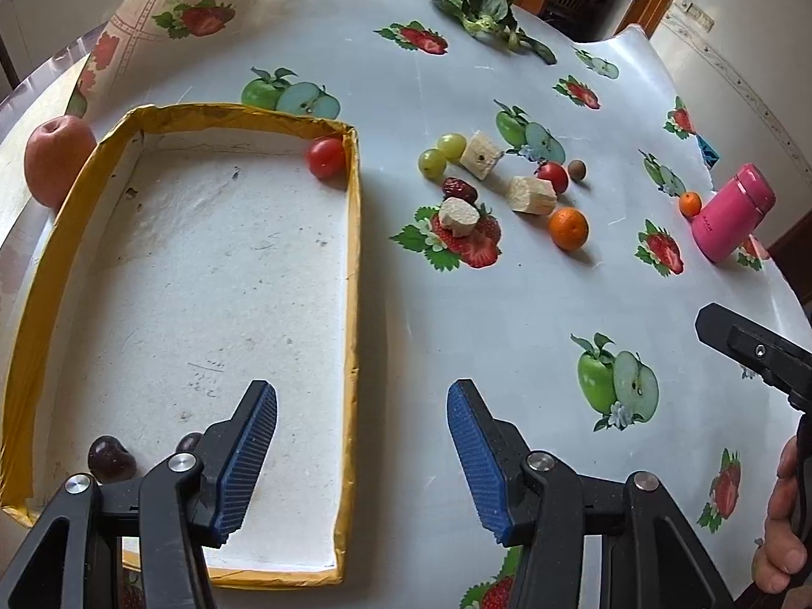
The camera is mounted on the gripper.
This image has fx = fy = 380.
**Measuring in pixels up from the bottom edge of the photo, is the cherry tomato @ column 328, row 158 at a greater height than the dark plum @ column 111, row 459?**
yes

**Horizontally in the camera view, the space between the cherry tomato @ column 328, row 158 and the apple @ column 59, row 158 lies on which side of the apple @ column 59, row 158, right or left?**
right

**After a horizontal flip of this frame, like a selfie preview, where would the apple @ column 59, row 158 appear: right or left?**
right

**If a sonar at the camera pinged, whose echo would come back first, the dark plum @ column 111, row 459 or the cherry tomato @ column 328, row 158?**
the dark plum

